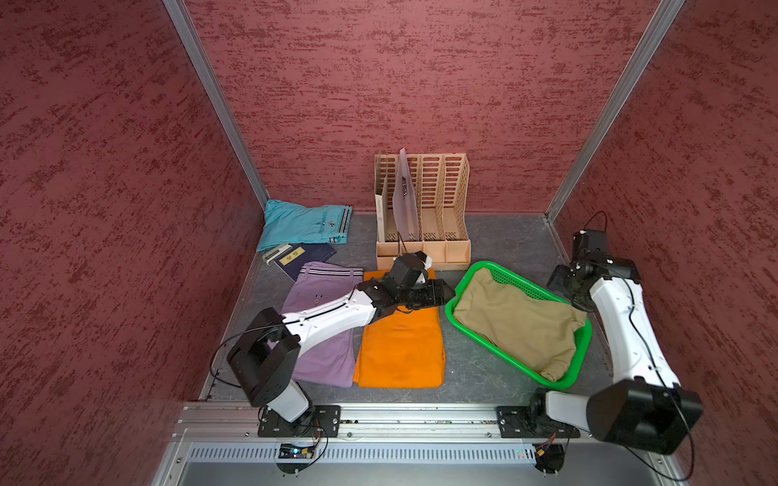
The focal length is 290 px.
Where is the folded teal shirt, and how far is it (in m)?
(285, 223), 1.155 m
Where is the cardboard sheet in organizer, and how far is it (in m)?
(380, 199), 0.864 m
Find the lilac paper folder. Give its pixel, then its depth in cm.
(406, 215), 120.1 cm
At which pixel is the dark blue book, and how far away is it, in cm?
(291, 264), 105.3 cm
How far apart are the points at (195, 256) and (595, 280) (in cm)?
95.8
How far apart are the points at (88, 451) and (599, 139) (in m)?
1.493
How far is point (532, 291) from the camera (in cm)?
91.5
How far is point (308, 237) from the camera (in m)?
1.106
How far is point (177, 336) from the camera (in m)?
0.750
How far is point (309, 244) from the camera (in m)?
1.108
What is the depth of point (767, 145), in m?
0.538
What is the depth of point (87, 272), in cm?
53.0
